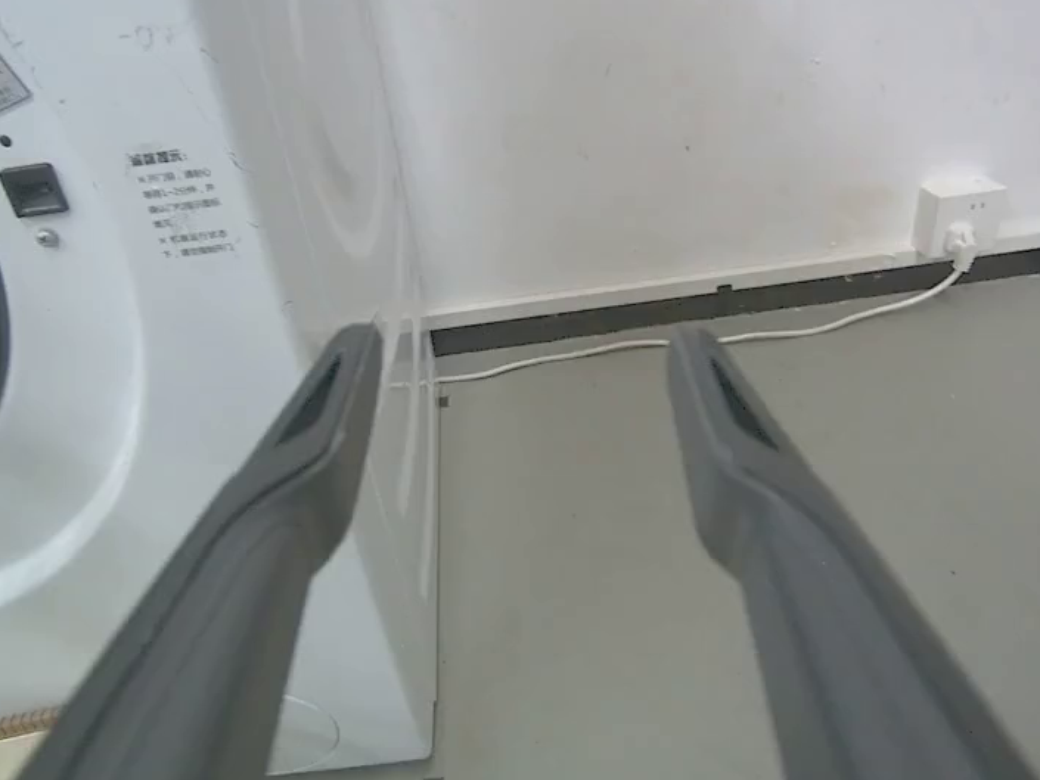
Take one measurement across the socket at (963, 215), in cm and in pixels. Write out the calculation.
Real size ≈ 11.4 cm
Opposite edges: (914, 220), (1005, 212)
Size in the image = sqrt((1005 - 914)^2 + (220 - 212)^2) = 91 px
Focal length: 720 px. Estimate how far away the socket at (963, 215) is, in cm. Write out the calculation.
Distance = focal length * real size / size in the image = 720 * 11.4 / 91 = 90.2 cm
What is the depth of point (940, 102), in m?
0.866
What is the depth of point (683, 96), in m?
0.844
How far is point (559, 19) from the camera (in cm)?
79.8
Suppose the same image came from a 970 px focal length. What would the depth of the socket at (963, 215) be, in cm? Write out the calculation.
Distance = focal length * real size / size in the image = 970 * 11.4 / 91 = 121.5 cm
